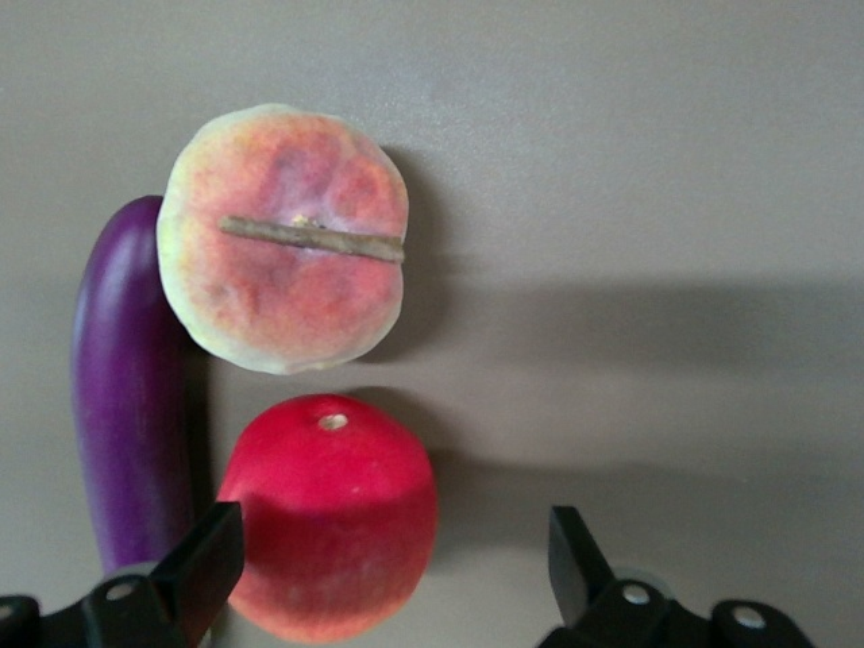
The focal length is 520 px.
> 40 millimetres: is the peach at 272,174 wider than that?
Yep
